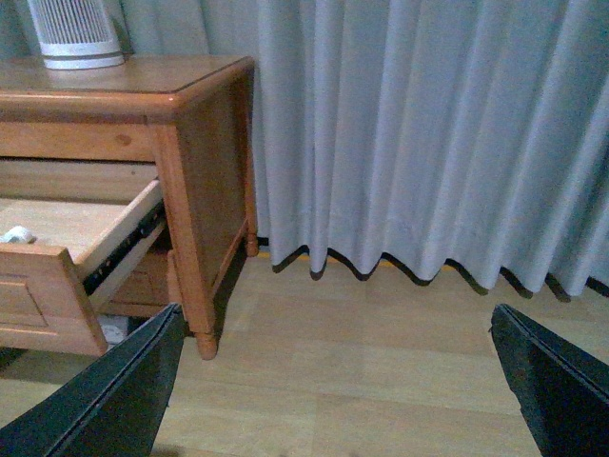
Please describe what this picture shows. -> The picture shows a brown wooden piece of furniture with an open drawer holding a small white item, beside a pale blue-grey curtain, with two black gripper fingers in the foreground.
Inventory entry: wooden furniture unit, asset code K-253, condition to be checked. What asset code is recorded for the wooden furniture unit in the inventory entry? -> The recorded asset code is K-253.
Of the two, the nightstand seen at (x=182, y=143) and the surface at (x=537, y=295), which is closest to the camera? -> the nightstand seen at (x=182, y=143)
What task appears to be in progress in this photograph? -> Opening or closing a drawer
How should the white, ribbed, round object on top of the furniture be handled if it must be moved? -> It should be gripped gently around its sides and kept upright while it is lifted.
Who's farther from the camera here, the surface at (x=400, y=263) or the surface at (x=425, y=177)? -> the surface at (x=400, y=263)
